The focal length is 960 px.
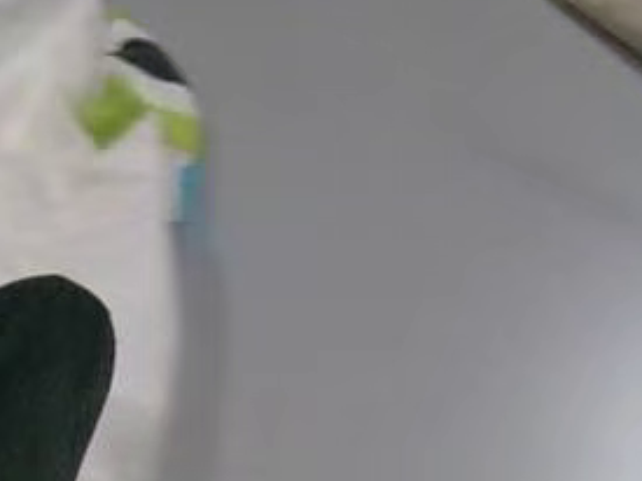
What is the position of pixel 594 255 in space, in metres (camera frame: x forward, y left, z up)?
(0.343, -0.097, -0.006)

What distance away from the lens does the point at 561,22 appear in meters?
0.551

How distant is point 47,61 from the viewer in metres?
0.406

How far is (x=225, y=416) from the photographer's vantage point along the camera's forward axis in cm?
26.4

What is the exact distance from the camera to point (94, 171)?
0.352m

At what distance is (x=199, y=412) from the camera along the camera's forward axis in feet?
0.873

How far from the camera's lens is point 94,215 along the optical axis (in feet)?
1.061

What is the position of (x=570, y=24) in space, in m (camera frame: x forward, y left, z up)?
(0.550, -0.142, 0.123)

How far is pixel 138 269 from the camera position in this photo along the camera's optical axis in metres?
0.293

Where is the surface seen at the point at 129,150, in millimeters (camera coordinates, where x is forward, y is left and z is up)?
(363, 73, 33)

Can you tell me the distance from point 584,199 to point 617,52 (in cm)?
16.4

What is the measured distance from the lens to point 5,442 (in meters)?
0.076

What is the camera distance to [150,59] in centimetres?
46.6
